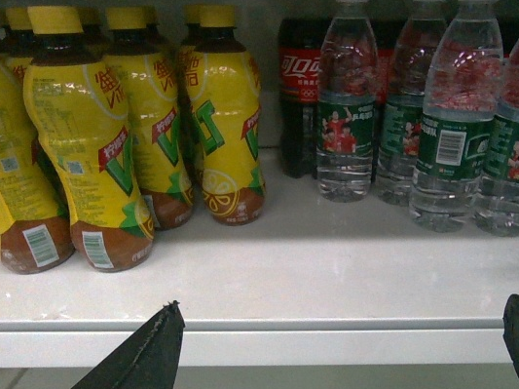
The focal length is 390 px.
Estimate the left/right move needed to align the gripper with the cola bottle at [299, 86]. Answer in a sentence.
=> Lining my fingers up with the cola bottle at [299, 86] takes a sideways move of 12 mm left.
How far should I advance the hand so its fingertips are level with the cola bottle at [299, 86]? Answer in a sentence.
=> The remaining forward travel before the fingers are even with the cola bottle at [299, 86] is 401 mm.
